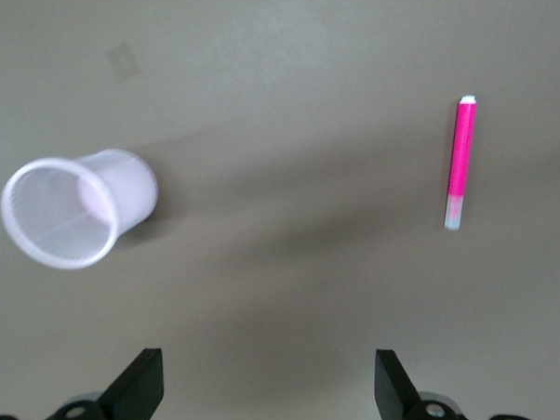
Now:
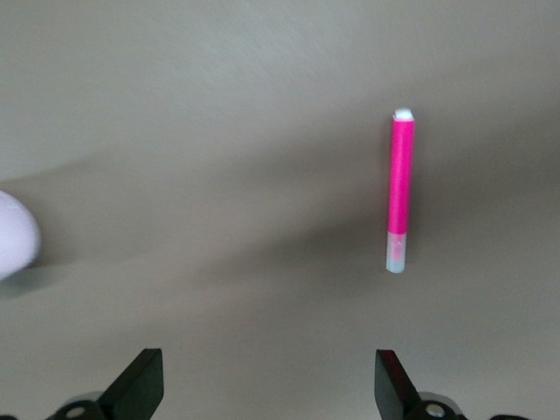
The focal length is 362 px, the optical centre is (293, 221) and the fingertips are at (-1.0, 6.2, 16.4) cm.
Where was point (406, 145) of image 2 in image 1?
[469, 123]
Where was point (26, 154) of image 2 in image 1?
[157, 124]
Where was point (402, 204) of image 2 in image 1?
[463, 172]
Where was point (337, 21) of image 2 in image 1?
[418, 22]
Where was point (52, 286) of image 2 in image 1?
[162, 239]
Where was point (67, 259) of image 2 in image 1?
[178, 215]
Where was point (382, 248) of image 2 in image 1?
[442, 208]
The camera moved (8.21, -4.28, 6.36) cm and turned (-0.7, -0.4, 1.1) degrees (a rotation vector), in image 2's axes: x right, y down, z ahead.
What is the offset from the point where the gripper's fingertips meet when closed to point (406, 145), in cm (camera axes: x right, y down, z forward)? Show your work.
In image 1: (469, 123)
Lens distortion: small
With the camera's turn undone = (469, 123) rotated by (0.7, 0.4, -1.1) degrees = (471, 114)
Shift in x = 471 - 406 = 65 px
Pixels from centre = 471 - 293 = 178 px
Depth = (focal length * move right - pixels from centre * move ahead) / shift = (362 * 8.21 - 178 * 6.36) / 65 = (2972.02 - 1132.08) / 65 = 1839.94 / 65 = 28.3 cm
Right of the camera = (x - centre x) * depth / focal length = (406 - 293) * 28.3 / 362 = 8.8 cm
Down from the camera = (y - centre y) * depth / focal length = (145 - 221) * 28.3 / 362 = -5.9 cm
From the fingertips = (right, down, depth) - fingertips = (8.8, -5.9, 28.3) - (-1.0, 6.2, 16.4) = (9.8, -12.1, 11.9) cm
If I closed now, would that point be between the fingertips? no
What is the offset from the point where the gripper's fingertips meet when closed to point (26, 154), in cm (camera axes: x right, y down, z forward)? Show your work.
In image 1: (157, 124)
Lens distortion: small
With the camera's turn undone = (157, 124) rotated by (0.7, 0.4, -1.1) degrees = (158, 122)
Shift in x = 158 - 26 = 132 px
Pixels from centre = 158 - 293 = -135 px
Depth = (focal length * move right - pixels from centre * move ahead) / shift = (362 * 8.21 - (-135) * 6.36) / 132 = (2972.02 - (-858.6)) / 132 = 3830.62 / 132 = 29.0 cm
Right of the camera ≈ -21.6 cm
Down from the camera ≈ -5.4 cm
From the fingertips = (right, down, depth) - fingertips = (-21.6, -5.4, 29.0) - (-1.0, 6.2, 16.4) = (-20.6, -11.6, 12.6) cm
If I closed now, would that point be between the fingertips? no
